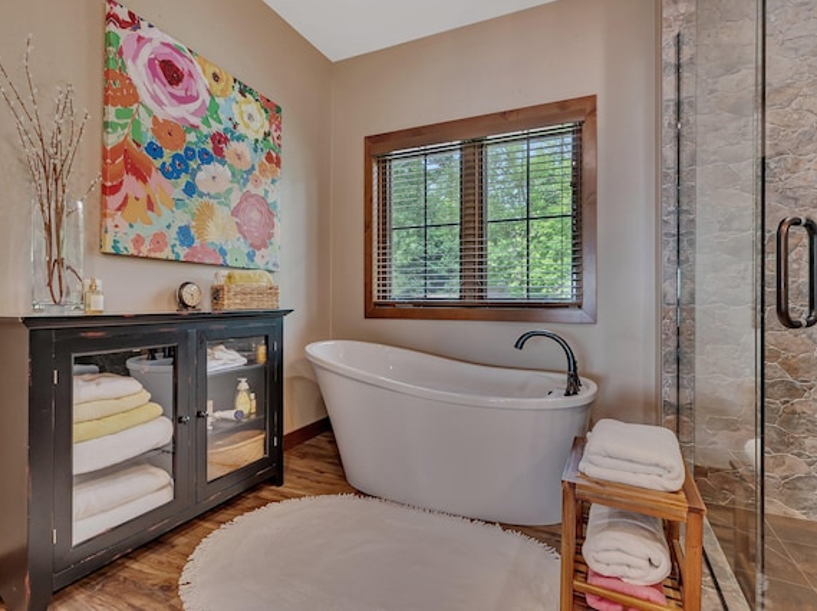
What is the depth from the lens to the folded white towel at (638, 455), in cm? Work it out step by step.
Opposite edges: (583, 452), (685, 471)
Real span across the line of sight ~ 27.7 cm
Span in the image = sqrt((685 - 583)**2 + (471 - 452)**2) = 104 px
Focal length ~ 410 px
Distance from the camera = focal length * real span / span in the image = 410 * 27.7 / 104 = 109.2 cm
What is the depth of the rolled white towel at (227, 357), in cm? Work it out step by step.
Opposite edges: (206, 367), (246, 358)
Real span across the line of sight ~ 17.9 cm
Span in the image = sqrt((246 - 206)**2 + (367 - 358)**2) = 41 px
Distance from the camera = focal length * real span / span in the image = 410 * 17.9 / 41 = 179.0 cm
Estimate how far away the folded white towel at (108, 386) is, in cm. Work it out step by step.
Opposite edges: (73, 395), (142, 385)
Real span across the line of sight ~ 23.1 cm
Span in the image = sqrt((142 - 73)**2 + (395 - 385)**2) = 70 px
Distance from the camera = focal length * real span / span in the image = 410 * 23.1 / 70 = 135.3 cm
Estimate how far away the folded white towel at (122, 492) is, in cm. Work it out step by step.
Opposite edges: (72, 504), (169, 474)
Real span across the line of sight ~ 34.3 cm
Span in the image = sqrt((169 - 72)**2 + (504 - 474)**2) = 102 px
Distance from the camera = focal length * real span / span in the image = 410 * 34.3 / 102 = 137.9 cm
